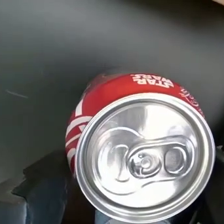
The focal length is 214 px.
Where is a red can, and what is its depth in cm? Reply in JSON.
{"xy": [143, 141], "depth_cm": 8.0}
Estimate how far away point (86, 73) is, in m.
0.188
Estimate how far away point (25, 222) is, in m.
0.062
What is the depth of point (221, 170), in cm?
8.0
